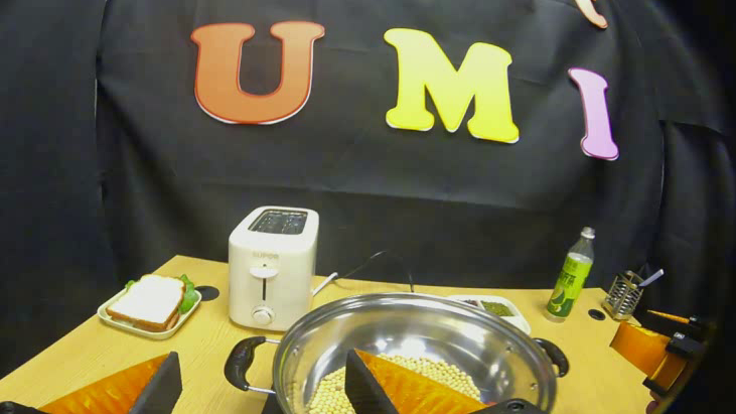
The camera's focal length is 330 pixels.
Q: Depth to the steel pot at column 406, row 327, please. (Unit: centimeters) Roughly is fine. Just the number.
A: 36
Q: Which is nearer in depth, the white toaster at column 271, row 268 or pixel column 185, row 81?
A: white toaster at column 271, row 268
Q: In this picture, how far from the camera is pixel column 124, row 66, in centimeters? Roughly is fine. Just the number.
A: 53
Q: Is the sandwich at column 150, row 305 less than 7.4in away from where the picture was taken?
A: no
